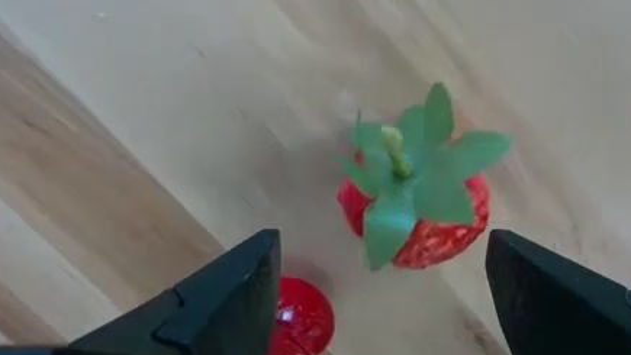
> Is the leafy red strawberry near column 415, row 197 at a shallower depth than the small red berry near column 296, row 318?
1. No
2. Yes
2.
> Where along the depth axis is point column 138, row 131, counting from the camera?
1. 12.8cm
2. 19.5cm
1.
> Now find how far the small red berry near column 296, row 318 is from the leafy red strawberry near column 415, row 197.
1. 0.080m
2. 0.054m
2.
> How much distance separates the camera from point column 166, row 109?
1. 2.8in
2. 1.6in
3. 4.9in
3.
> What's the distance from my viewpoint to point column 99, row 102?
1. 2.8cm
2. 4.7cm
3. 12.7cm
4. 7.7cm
3.
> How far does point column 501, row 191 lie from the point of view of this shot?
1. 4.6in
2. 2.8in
1.
